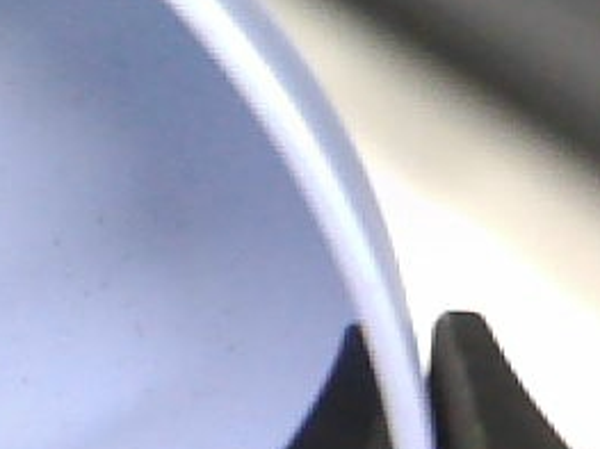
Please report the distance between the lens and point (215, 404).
As far as I can tell, point (215, 404) is 16.8 cm from the camera.
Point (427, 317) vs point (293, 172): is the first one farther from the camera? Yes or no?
yes
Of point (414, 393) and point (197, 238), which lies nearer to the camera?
In the comparison between point (414, 393) and point (197, 238), the closer to the camera is point (414, 393).
